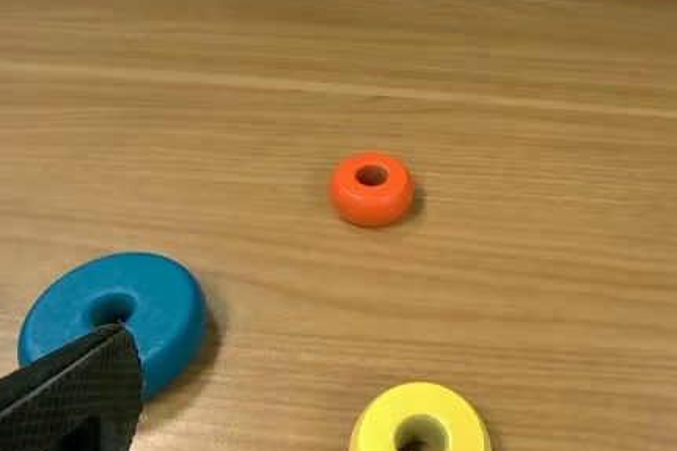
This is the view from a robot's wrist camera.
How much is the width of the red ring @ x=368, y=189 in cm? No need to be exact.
approx. 4 cm

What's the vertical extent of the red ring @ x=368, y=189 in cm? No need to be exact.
approx. 2 cm

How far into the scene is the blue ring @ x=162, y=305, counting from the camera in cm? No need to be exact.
approx. 24 cm

